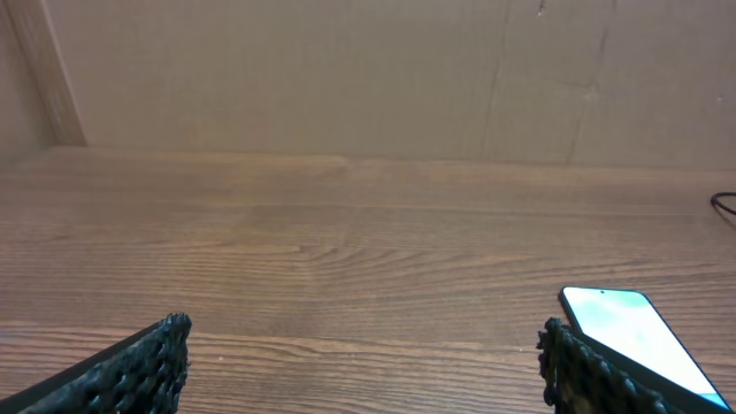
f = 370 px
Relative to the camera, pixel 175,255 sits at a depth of 388 mm.
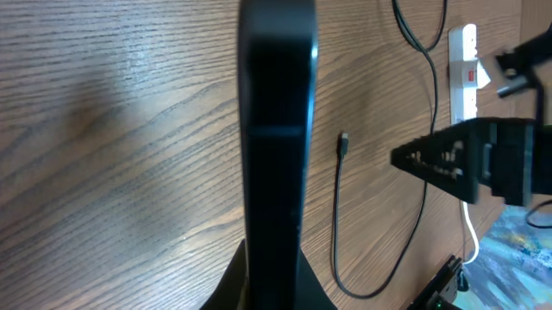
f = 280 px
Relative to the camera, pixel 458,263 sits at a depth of 629 mm.
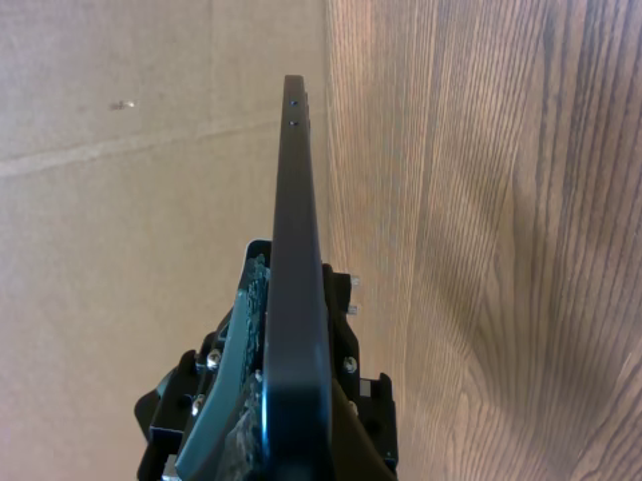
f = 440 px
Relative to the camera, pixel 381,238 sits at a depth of 522 mm.
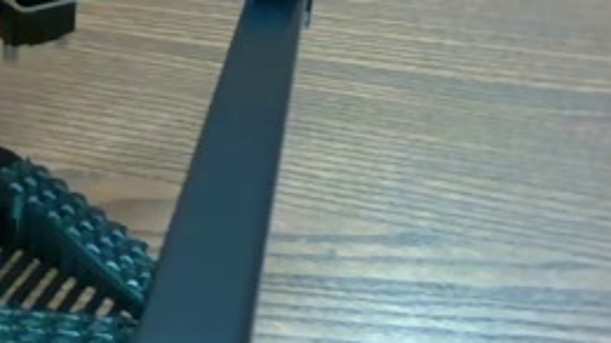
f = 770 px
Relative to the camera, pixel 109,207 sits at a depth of 391 mm.
